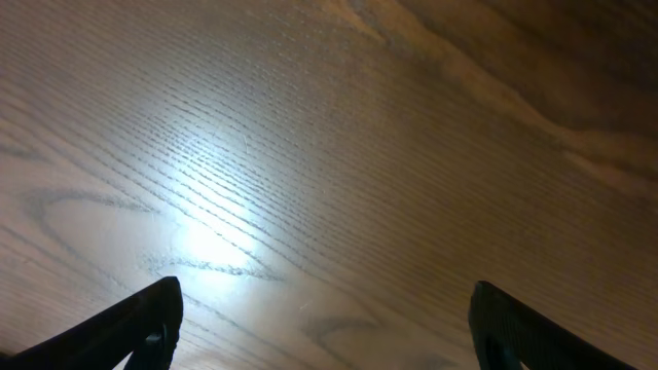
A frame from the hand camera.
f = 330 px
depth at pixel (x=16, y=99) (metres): 0.223
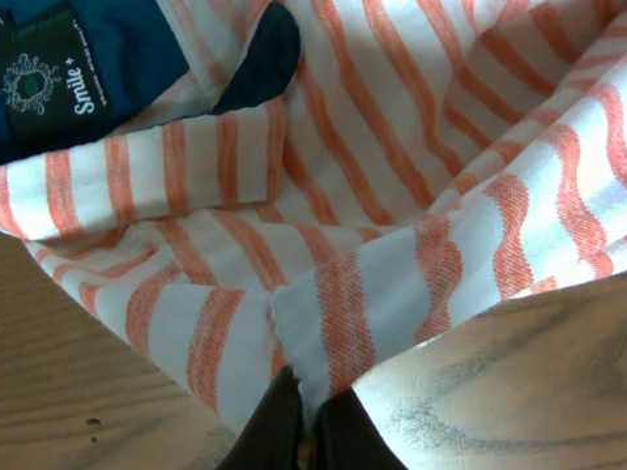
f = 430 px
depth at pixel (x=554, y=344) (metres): 0.216
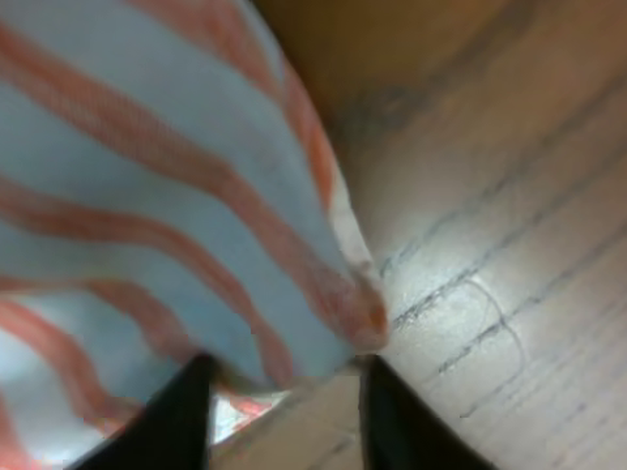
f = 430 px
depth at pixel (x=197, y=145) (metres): 0.082
